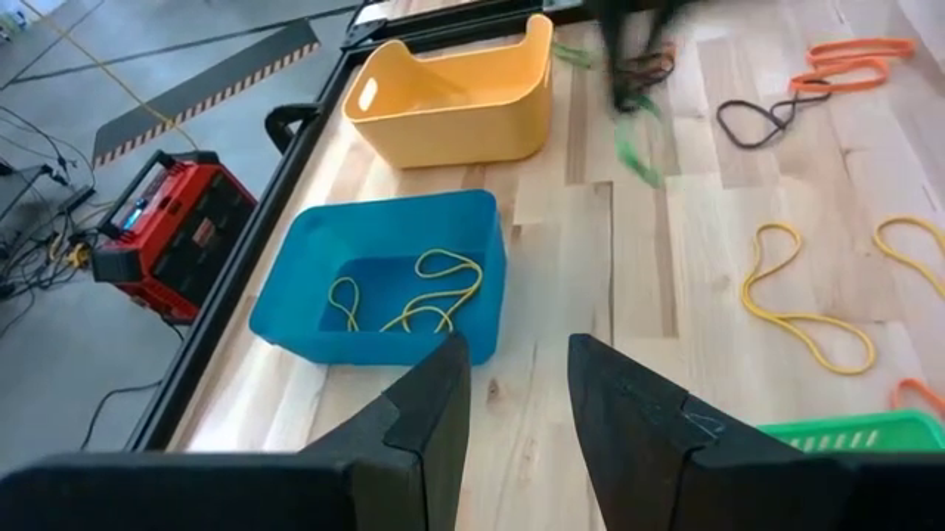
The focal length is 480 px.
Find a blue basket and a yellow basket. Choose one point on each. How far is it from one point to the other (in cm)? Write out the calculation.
Blue basket: pixel (359, 241), depth ≈ 43.8 cm
Yellow basket: pixel (451, 109), depth ≈ 42.2 cm
Gap in the image plane ≈ 14.3 cm
Depth gap = 43.8 - 42.2 = 1.6 cm
Total distance = sqrt(gap in the image plane^2 + depth gap^2) = sqrt(14.3^2 + 1.6^2) = 14.4 cm
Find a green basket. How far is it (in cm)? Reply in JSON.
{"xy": [904, 429], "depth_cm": 22.0}
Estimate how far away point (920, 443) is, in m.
0.217
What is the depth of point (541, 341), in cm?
35.7
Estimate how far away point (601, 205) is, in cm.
41.4
